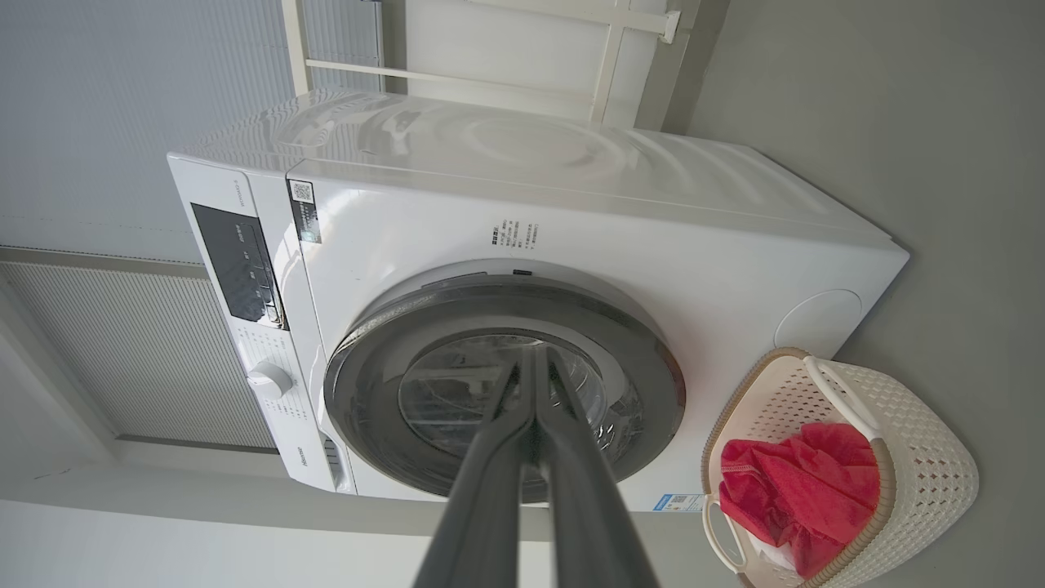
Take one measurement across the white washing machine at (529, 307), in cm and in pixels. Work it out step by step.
Physical size ≈ 73.0 cm
Opposite edges: (212, 280), (847, 336)
Size in the image = √((847 − 212)² + (336 − 280)²) = 637 px
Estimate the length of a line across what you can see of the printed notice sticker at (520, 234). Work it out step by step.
Physical size ≈ 4.6 cm
Opposite edges: (492, 232), (537, 236)
Size in the image = √((537 − 492)² + (236 − 232)²) = 45 px
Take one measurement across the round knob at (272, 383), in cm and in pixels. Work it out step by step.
Physical size ≈ 4.9 cm
Opposite edges: (254, 366), (283, 394)
Size in the image = √((283 − 254)² + (394 − 366)²) = 40 px
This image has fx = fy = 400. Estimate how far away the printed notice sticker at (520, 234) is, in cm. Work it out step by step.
Distance from the camera = focal length × physical size / size in the image = 400 × 4.6 / 45 = 40.9 cm
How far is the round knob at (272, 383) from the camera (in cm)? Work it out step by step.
Distance from the camera = focal length × physical size / size in the image = 400 × 4.9 / 40 = 49.0 cm
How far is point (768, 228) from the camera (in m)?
0.408
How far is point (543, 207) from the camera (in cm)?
39.5
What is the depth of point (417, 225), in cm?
40.9
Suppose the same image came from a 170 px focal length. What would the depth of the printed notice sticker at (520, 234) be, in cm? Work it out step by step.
Distance from the camera = focal length × physical size / size in the image = 170 × 4.6 / 45 = 17.4 cm
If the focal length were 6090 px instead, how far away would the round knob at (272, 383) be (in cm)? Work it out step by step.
Distance from the camera = focal length × physical size / size in the image = 6090 × 4.9 / 40 = 746.0 cm
